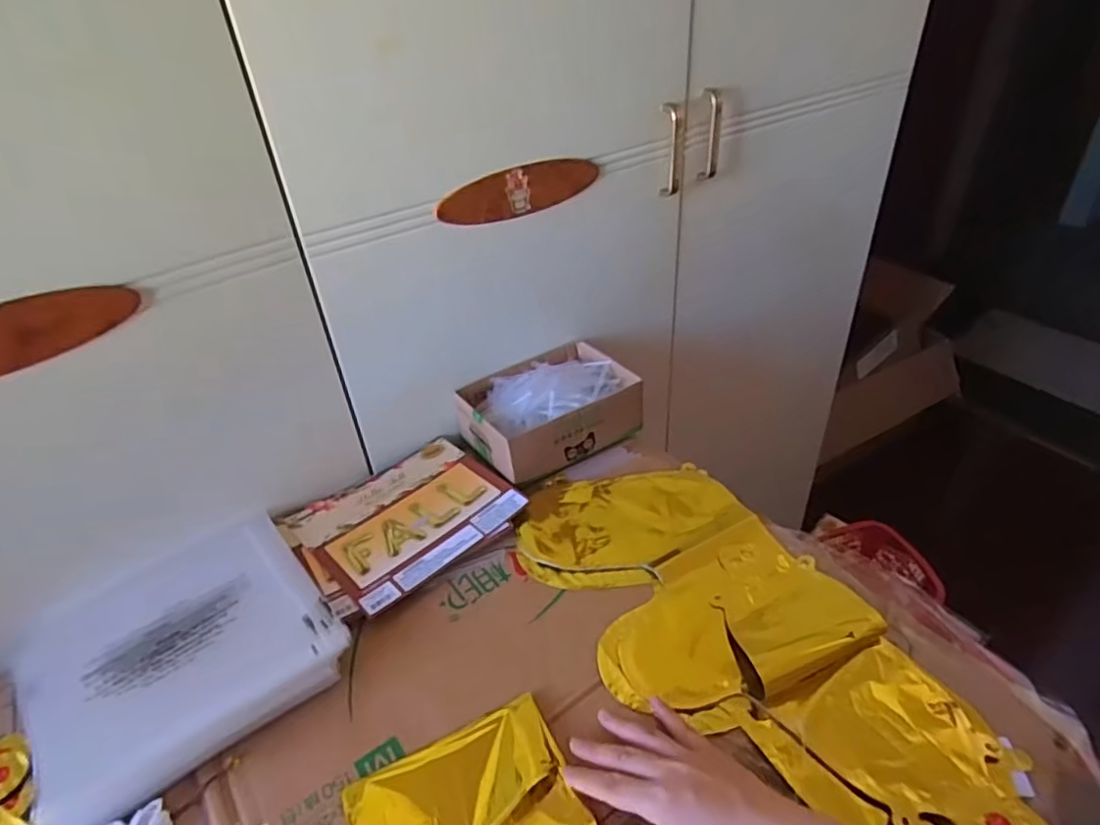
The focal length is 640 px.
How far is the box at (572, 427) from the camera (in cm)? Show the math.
Edge pixels: (470, 446), (639, 376)
Real span ≈ 21.2 cm
Apparent span = √((639 - 470)² + (446 - 376)²) = 183 px
Depth = focal length · real span / apparent span = 640 · 21.2 / 183 = 74.1 cm
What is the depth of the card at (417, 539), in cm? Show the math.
Edge pixels: (315, 586), (495, 472)
Real span ≈ 21.8 cm
Apparent span = √((495 - 315)² + (586 - 472)²) = 213 px
Depth = focal length · real span / apparent span = 640 · 21.8 / 213 = 65.5 cm
